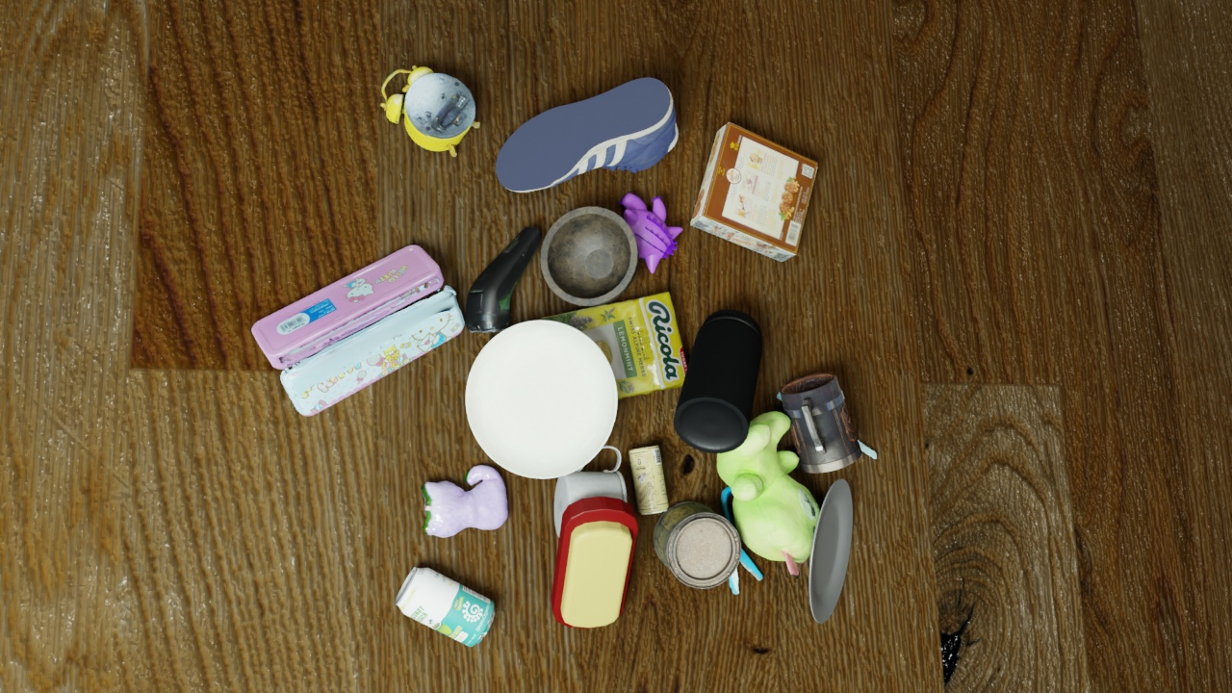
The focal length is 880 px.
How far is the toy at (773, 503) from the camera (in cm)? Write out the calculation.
Opposite edges: (748, 428), (798, 572)
Real size parallel to the image plane: about 18.9 cm
Apparent size = sqrt((798 - 748)^2 + (572 - 428)^2) = 152 px
Depth = focal length * real size / apparent size = 880 * 18.9 / 152 = 109.4 cm
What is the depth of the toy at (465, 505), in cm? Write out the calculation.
Opposite edges: (424, 500), (508, 500)
Real size parallel to the image plane: about 9.6 cm
Apparent size = 508 - 424 = 84 px
Depth = focal length * real size / apparent size = 880 * 9.6 / 84 = 100.6 cm
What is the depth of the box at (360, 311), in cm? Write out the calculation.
Opposite edges: (269, 363), (441, 271)
Real size parallel to the image plane: about 22.2 cm
Apparent size = sqrt((441 - 269)^2 + (363 - 271)^2) = 195 px
Depth = focal length * real size / apparent size = 880 * 22.2 / 195 = 100.2 cm
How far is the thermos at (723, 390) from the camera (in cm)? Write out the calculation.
Opposite edges: (739, 311), (704, 452)
Real size parallel to the image plane: about 17.7 cm
Apparent size = sqrt((739 - 704)^2 + (452 - 311)^2) = 145 px
Depth = focal length * real size / apparent size = 880 * 17.7 / 145 = 107.4 cm
